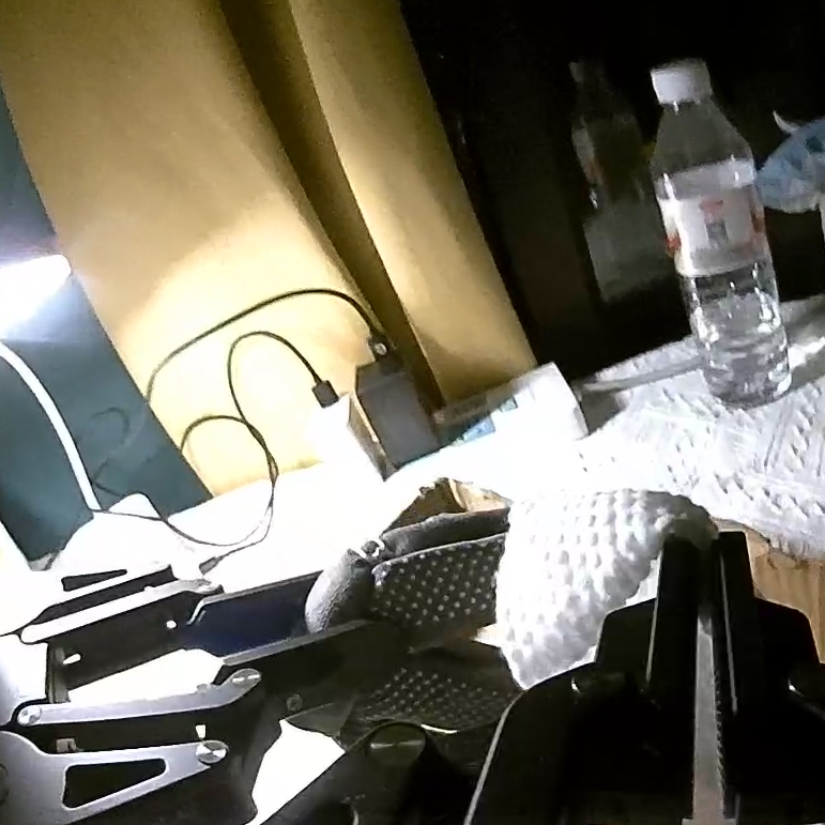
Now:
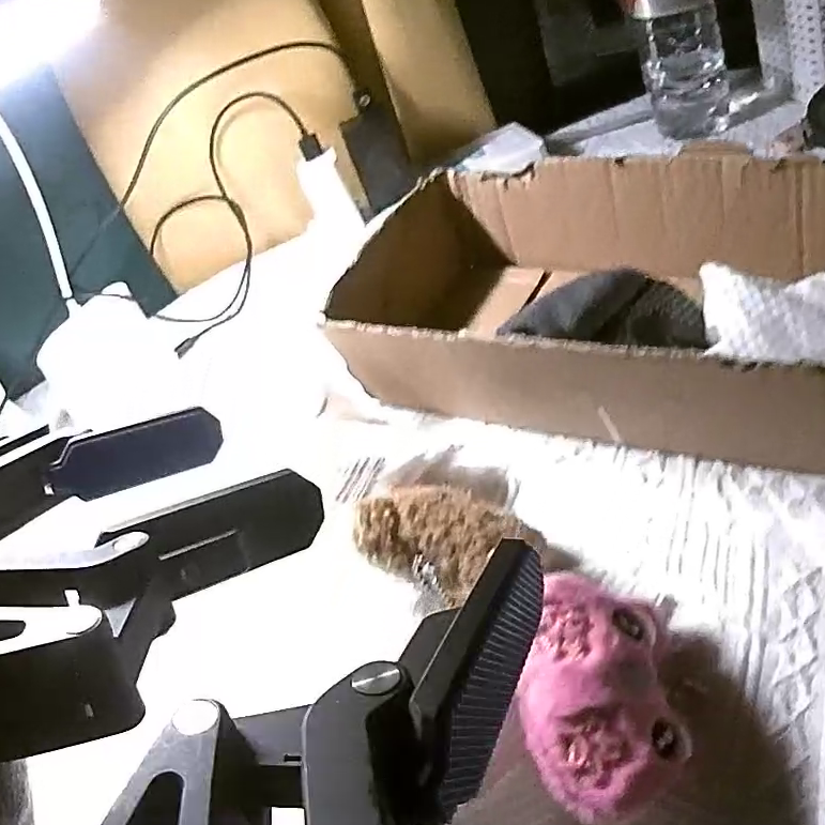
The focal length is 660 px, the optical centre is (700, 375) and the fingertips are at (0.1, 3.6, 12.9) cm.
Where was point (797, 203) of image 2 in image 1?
[821, 602]
